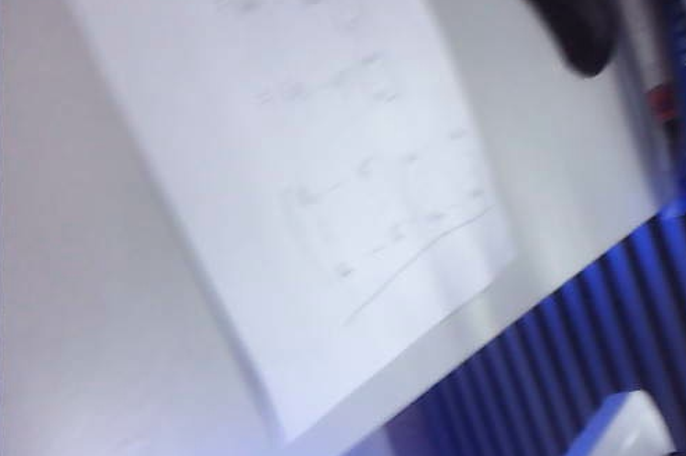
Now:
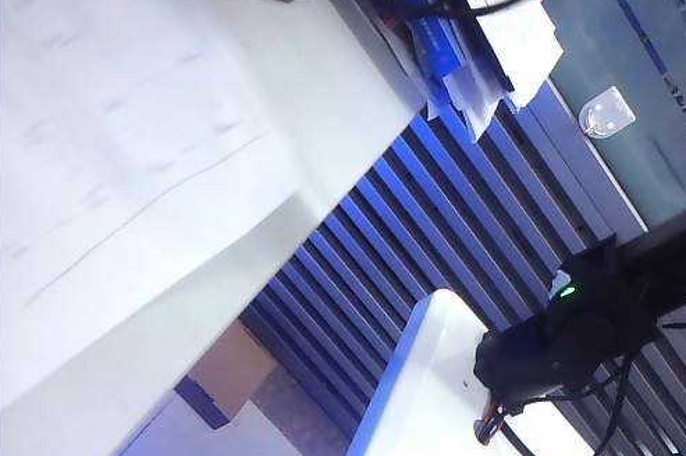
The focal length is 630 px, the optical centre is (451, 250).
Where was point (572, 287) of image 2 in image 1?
moved
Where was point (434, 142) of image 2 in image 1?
[649, 236]
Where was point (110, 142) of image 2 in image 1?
[418, 181]
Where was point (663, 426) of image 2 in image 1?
out of view
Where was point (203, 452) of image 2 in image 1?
out of view
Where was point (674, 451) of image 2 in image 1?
out of view
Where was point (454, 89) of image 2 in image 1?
out of view
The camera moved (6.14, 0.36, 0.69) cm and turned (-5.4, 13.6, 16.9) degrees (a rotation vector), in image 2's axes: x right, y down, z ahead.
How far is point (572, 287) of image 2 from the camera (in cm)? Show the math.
In image 1: it moved, so can't triangulate
Depth by eye ≈ 44.4 cm
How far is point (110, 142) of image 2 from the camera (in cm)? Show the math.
In image 1: (418, 181)
Lens distortion: small
With the camera's turn undone = (418, 181) rotated by (5.4, -13.6, -16.9) degrees = (234, 152)
Disparity in x = 234 - 110 = 124 px
Pixels from centre = 234 - 451 = -217 px
Depth = (focal length · move right - pixels from centre · move ahead) / disparity = (630 · 6.14 - (-217) · 0.69) / 124 = (3868.2 - (-149.73)) / 124 = 4017.93 / 124 = 32.4 cm
